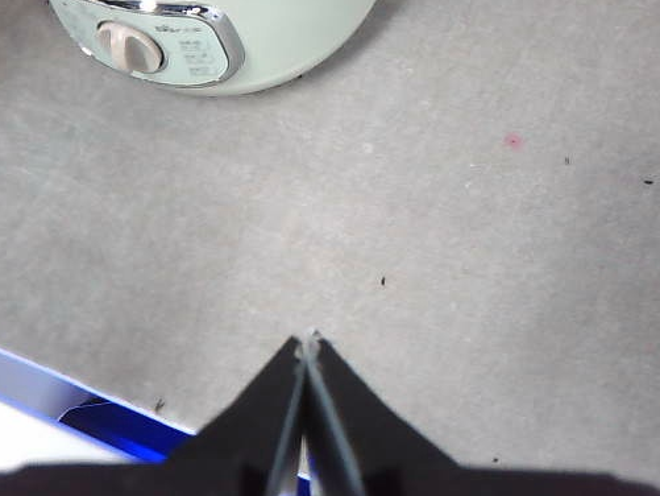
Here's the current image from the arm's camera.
> Please tell me the depth of the spot at (497, 31) as seen from the camera. Measure in cm. Reply in plain English.
Roughly 43.6 cm.
> Work out how far the pot located at (211, 13) is from the camera's viewpoint. Measure in cm. Reply in plain English.
It's roughly 32.5 cm from the lens.
> Please estimate how far the pot located at (211, 13) lies from the spot at (310, 397). Measure in cm. Reply in plain English.
It's about 27.2 cm.
